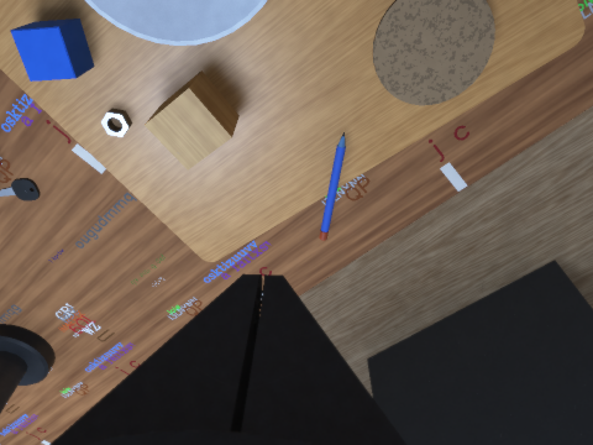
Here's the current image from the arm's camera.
### Could you estimate how far the cube at 53,50 is from the fingertips of the gripper?
roughly 25.8 cm

### How much left-right adjustment before the fingers are lined up with the pen at 332,188?
right by 4.0 cm

### How far does the hand have to reach forward to get level with the coaster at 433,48?
roughly 23.2 cm

### The nut — depth?
roughly 35.6 cm

### How far should I advance the hand so its fingertips are level with the pen at 332,188?
roughly 22.9 cm

### What forward distance along the gripper's pointing direction separates the fingertips from the point at 199,219?
roughly 23.7 cm

### Fingertips: closer than 8.5 cm to the block at 194,121?
no

